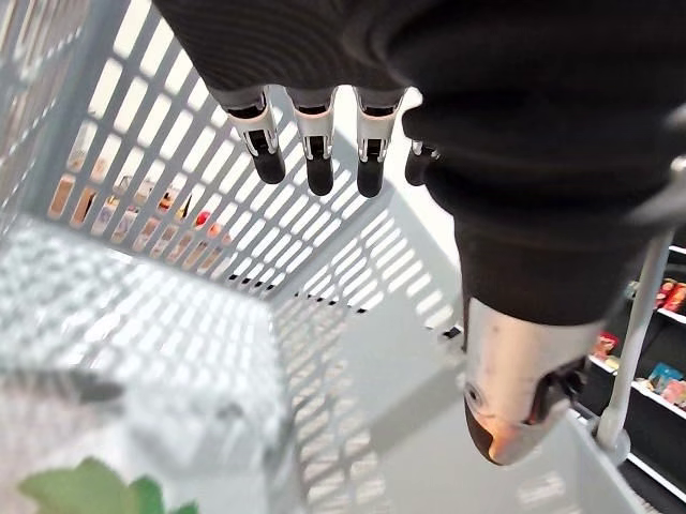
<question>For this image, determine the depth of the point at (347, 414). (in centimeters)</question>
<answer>23.8 cm</answer>
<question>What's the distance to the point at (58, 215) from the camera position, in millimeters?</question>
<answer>240 mm</answer>
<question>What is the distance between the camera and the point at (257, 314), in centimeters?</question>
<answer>33.6 cm</answer>
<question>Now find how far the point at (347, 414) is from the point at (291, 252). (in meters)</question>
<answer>0.164 m</answer>
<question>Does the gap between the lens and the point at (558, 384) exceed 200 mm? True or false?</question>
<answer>false</answer>
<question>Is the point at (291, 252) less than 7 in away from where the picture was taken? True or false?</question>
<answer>false</answer>
